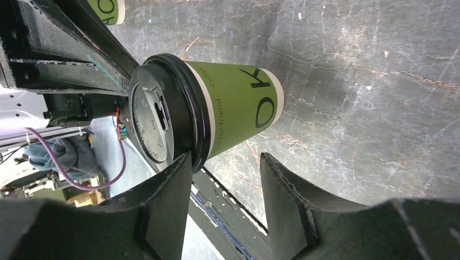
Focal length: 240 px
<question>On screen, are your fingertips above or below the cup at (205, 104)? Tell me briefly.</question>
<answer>In the image, the fingertips are below the cup at (205, 104).</answer>
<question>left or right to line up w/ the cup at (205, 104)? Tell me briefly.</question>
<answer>I'd say left.</answer>
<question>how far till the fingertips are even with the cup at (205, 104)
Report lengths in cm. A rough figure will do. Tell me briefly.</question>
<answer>Roughly 3 centimeters.</answer>
